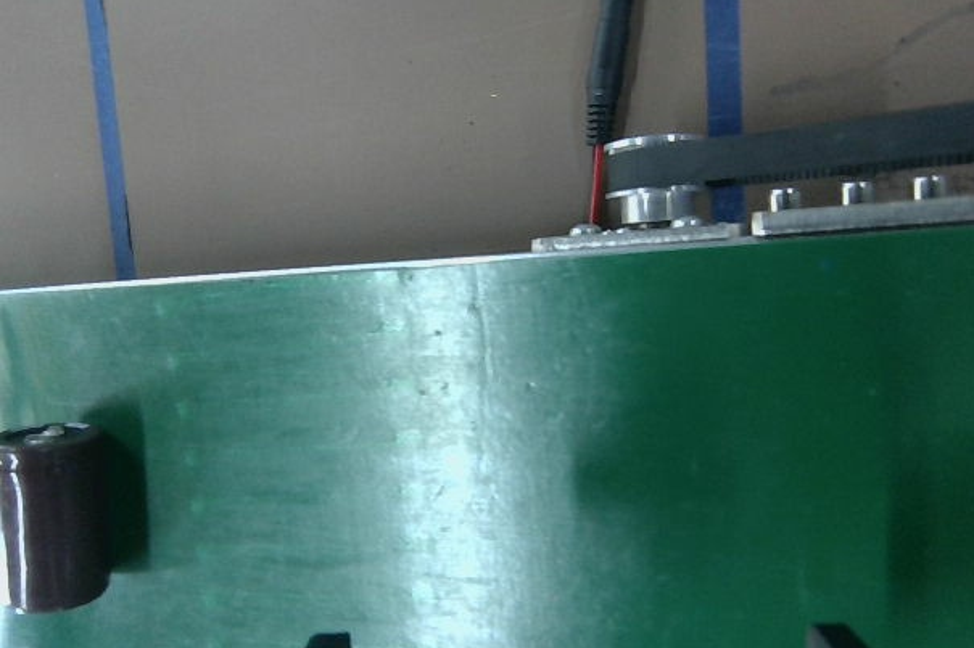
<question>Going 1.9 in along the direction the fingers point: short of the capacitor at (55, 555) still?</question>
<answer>yes</answer>
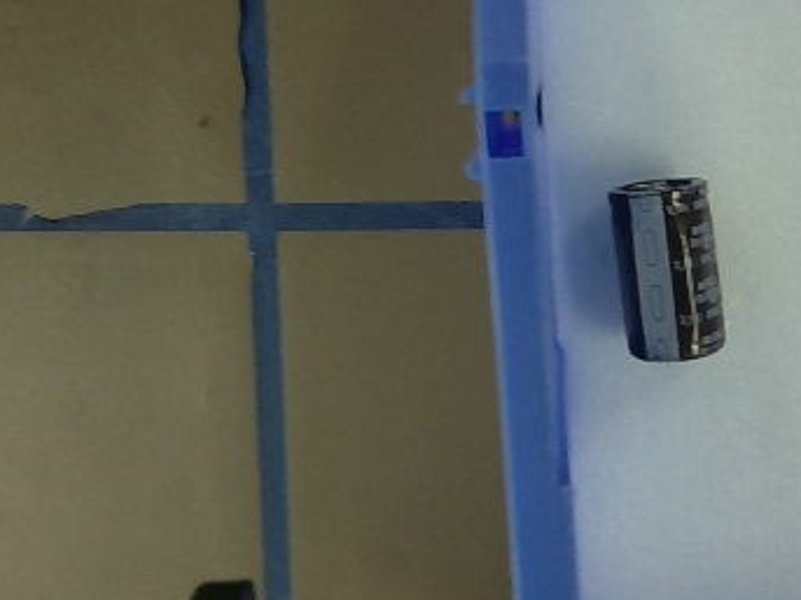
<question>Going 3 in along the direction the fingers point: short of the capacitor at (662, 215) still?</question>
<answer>yes</answer>
